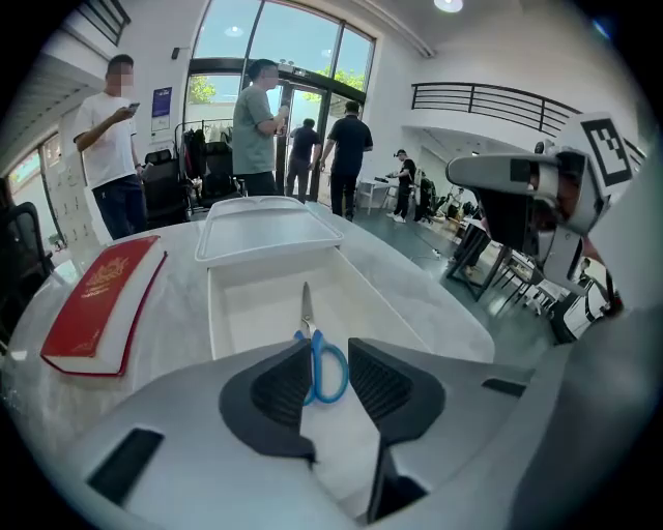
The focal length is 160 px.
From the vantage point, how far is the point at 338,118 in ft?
8.537

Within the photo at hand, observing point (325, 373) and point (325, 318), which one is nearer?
point (325, 373)

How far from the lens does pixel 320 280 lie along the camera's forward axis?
0.234 m

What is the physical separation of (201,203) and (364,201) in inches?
127.98

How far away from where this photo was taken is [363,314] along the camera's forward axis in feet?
0.637

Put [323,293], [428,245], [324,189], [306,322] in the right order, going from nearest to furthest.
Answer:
[306,322] → [323,293] → [428,245] → [324,189]

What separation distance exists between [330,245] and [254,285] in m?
0.119

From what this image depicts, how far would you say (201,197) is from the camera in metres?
1.509

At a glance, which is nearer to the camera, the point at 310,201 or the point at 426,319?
the point at 426,319

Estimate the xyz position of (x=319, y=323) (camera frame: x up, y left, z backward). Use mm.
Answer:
(-73, 15, -186)

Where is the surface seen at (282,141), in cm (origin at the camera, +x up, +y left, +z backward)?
(228.1, 90.5, -238.5)

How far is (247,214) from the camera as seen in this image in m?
0.260

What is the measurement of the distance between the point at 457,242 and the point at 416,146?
3.076m

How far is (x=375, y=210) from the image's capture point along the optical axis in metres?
3.811

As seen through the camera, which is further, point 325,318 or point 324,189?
point 324,189

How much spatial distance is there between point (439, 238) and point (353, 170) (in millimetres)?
2453

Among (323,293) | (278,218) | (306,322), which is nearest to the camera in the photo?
(306,322)

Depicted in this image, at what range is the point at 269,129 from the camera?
82.1 cm

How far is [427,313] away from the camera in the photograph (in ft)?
0.784

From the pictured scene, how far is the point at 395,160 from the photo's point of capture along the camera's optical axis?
141.37 inches

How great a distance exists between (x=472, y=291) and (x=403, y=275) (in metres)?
1.892

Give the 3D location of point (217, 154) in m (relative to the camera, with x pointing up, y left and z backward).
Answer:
(1.441, 1.495, -1.527)

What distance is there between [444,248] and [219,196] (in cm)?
362.0
